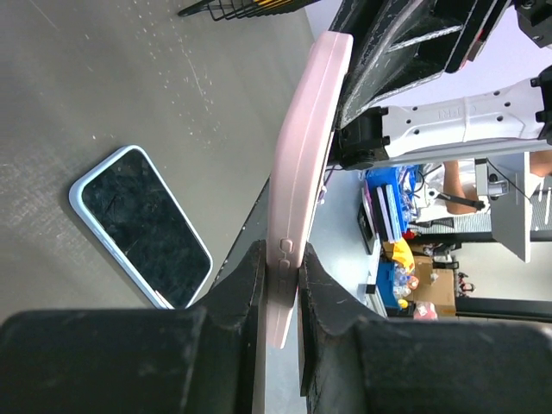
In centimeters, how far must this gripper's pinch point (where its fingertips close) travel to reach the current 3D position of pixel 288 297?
3.8

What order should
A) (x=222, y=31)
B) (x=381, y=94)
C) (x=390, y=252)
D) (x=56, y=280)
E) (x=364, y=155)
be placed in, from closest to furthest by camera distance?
(x=381, y=94)
(x=56, y=280)
(x=222, y=31)
(x=364, y=155)
(x=390, y=252)

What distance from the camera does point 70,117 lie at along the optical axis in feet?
0.80

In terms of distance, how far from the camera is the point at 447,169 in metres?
1.10

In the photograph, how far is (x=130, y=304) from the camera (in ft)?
0.92

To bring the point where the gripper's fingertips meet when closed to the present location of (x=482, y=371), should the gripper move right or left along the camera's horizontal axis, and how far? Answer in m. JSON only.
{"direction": "right", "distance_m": 0.017}

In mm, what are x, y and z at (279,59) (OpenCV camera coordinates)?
(-2, -243, 548)

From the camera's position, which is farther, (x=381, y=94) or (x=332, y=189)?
(x=332, y=189)

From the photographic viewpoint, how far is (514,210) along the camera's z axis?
3.226ft

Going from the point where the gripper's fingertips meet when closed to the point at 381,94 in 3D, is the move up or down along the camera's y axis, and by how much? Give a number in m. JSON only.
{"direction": "up", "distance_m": 0.075}

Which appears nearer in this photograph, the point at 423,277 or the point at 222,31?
the point at 222,31

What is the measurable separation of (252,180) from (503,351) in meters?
0.43

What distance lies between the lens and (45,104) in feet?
0.75

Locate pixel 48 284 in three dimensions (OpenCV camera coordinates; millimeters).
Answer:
(-156, 52, 225)

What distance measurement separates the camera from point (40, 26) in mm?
230

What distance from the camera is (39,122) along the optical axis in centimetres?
22.5

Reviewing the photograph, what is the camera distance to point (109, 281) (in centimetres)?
26.4

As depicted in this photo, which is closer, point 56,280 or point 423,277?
point 56,280

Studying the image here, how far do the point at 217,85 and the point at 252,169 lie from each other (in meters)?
0.12

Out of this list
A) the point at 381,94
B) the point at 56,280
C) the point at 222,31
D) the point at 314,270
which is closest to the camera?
the point at 314,270

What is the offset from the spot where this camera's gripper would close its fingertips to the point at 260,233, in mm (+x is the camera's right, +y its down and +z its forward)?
(-29, 16, 311)

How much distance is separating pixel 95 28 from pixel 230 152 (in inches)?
7.44

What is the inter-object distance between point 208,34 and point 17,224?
0.29m

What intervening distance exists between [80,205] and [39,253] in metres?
0.04

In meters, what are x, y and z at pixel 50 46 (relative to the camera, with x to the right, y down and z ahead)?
(-0.162, -0.114, 0.235)

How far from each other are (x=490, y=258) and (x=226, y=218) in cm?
585.4

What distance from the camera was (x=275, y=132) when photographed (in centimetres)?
52.4
